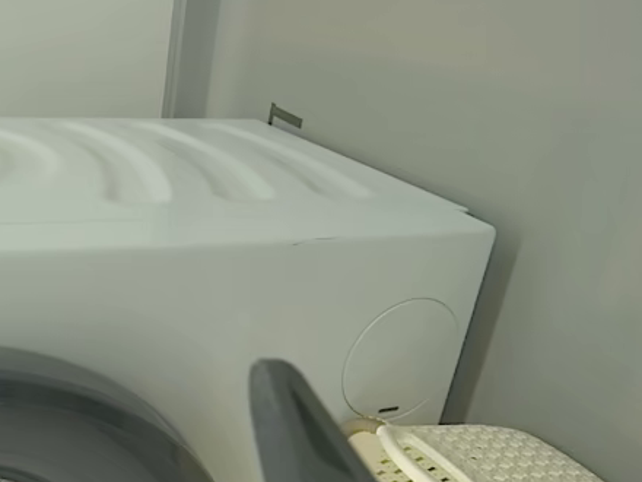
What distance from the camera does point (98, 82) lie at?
0.965 meters

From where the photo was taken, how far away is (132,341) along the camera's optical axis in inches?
17.69

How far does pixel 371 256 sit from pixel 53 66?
2.022 feet

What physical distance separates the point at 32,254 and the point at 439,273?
273 millimetres

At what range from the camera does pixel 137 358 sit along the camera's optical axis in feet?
1.493

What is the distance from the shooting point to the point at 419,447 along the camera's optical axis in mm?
465

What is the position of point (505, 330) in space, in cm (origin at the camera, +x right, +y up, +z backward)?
(13.1, -6.8, -59.5)

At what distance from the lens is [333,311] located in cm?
50.9

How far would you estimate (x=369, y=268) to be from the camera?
505 mm

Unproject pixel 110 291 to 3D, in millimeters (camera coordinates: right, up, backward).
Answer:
(-125, -30, -431)

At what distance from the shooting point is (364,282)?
1.670 feet

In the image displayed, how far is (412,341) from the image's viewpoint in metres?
0.547

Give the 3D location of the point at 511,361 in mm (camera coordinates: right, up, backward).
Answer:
(135, -90, -592)

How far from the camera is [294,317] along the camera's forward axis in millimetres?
497
